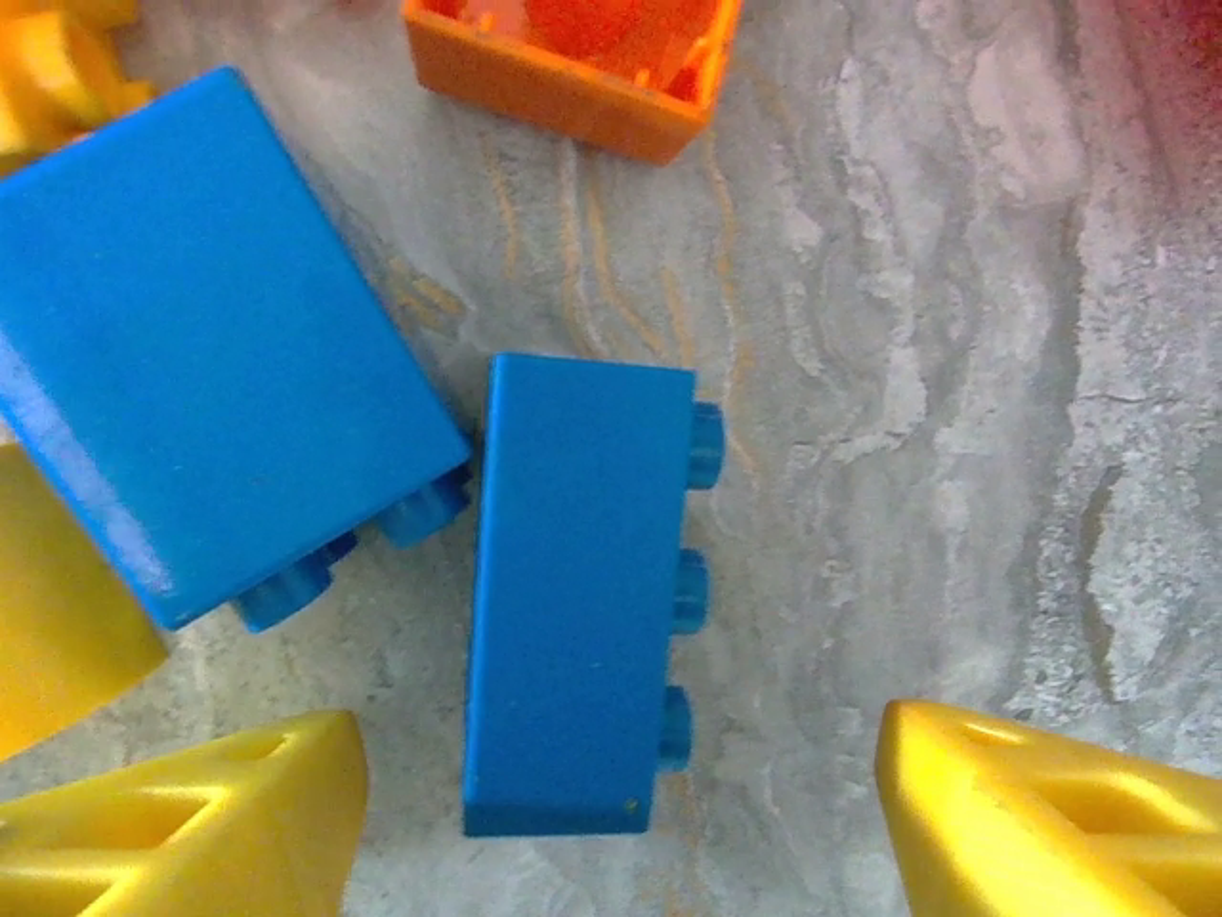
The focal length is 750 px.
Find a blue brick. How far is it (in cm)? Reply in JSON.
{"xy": [575, 595], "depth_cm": 7.2}
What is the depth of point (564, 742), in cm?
7.3
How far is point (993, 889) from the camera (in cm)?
6.7
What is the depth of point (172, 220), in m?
0.062
